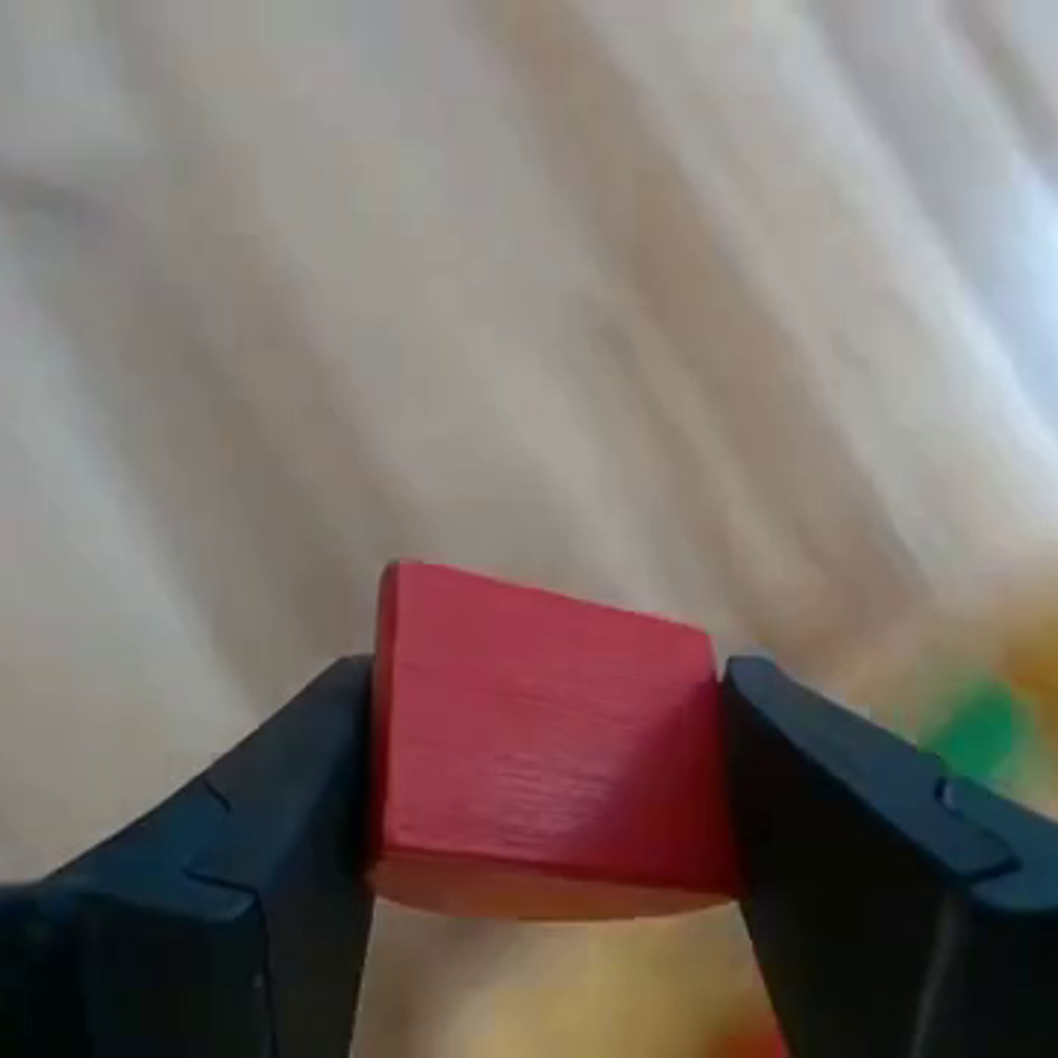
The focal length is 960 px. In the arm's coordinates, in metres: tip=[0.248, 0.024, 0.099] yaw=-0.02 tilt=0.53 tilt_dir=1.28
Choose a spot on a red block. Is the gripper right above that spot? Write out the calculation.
Red block: pixel (553, 771)
Spot straight below the gripper: (558, 693)
Gap right in the image ≈ -0.006 m
Gap up in the image ≈ -0.007 m
Image right, in the arm's axes = (cos(yaw), sin(yaw)) = (cos(-0.02), sin(-0.02)) = (1.000, -0.020)
Image up, in the arm's axes = (-sin(yaw), cos(yaw)) = (0.020, 1.000)
Move = gap right × image right + gap up × image up = -0.006 × (1.000, -0.020) + (-0.007) × (0.020, 1.000) = (-0.006, -0.007) m
Goal = tip + move = (0.248, 0.024) + (-0.006, -0.007) = (0.242, 0.017) m
Distance to move = √((-0.006)² + (-0.007)²) = 0.009 m
Lined up (within 0.02 m)? 0.009 < 0.02, so yes
